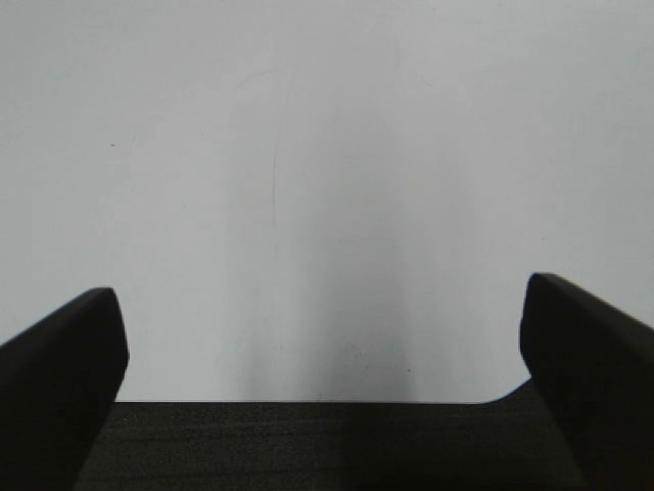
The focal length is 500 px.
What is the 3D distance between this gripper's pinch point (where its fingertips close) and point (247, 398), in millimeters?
212

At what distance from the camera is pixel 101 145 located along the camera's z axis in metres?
0.364

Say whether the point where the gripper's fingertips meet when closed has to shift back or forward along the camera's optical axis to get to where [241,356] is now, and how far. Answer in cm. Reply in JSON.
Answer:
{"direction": "forward", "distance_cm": 20.0}

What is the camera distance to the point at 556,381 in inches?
4.30

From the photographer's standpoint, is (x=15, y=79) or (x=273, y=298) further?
(x=15, y=79)

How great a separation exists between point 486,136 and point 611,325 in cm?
30.8

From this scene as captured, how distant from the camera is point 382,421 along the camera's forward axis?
312 mm

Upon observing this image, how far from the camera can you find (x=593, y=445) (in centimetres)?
9.7

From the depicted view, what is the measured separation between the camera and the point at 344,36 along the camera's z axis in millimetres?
405

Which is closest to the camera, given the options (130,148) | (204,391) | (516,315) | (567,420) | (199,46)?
(567,420)

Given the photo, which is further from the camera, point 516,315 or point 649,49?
point 649,49

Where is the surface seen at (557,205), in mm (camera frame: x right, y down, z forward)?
(167, -13, 365)

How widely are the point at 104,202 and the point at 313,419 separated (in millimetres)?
202

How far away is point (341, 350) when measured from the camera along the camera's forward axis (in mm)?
325

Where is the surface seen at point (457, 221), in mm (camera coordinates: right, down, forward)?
(93, -1, 357)

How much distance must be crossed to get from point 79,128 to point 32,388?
0.324 metres

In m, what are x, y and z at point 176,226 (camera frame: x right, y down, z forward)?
(-0.102, 0.002, 0.347)

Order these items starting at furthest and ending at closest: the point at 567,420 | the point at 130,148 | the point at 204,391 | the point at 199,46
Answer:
1. the point at 199,46
2. the point at 130,148
3. the point at 204,391
4. the point at 567,420

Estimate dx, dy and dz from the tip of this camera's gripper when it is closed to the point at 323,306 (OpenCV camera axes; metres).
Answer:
(-0.001, 0.023, 0.213)

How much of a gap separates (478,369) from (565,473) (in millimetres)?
75

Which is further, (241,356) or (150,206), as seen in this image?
(150,206)

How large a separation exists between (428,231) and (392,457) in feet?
0.482

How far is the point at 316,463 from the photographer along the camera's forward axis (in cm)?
30.2

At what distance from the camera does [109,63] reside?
15.22 inches

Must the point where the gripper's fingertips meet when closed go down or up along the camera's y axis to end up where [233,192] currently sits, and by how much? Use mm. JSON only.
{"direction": "up", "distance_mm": 53}

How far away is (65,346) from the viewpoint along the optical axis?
9.6cm

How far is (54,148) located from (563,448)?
1.283 ft
